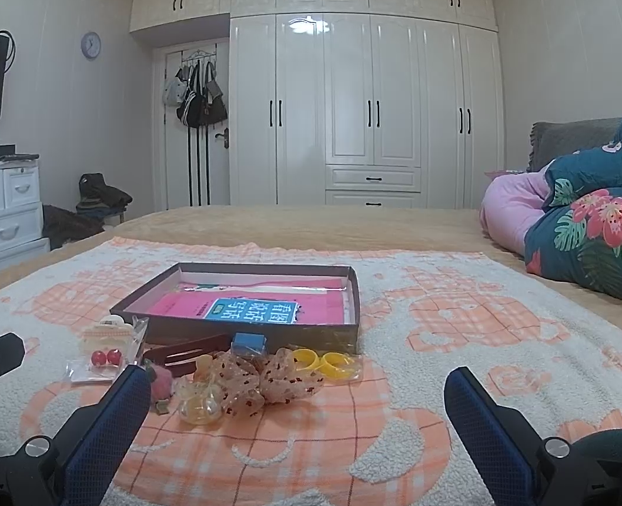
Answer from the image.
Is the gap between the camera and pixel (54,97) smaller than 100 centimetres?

no

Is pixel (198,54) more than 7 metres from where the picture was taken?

no

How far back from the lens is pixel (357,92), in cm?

274.9 centimetres

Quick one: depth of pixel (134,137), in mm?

3060 millimetres

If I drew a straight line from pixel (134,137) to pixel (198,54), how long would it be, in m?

1.071 metres

